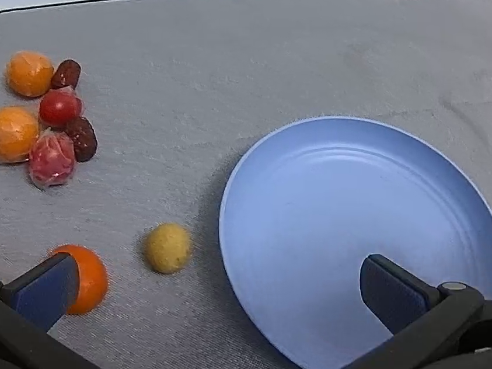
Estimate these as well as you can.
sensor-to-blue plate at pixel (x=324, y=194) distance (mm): 292
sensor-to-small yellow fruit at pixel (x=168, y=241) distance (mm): 241
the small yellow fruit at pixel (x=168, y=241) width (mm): 27
